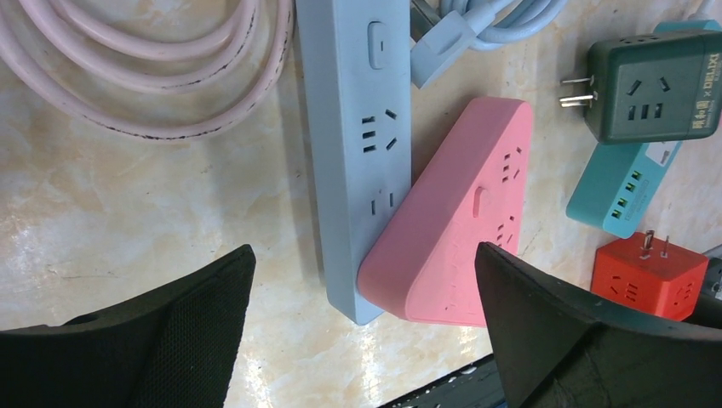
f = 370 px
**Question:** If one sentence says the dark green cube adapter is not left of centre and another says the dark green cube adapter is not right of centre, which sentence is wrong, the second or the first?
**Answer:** the second

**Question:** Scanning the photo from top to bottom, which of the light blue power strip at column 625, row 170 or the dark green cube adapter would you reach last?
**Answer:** the light blue power strip

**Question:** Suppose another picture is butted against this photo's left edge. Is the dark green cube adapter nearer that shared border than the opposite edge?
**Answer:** no

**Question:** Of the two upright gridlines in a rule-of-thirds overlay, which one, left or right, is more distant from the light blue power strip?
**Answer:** left

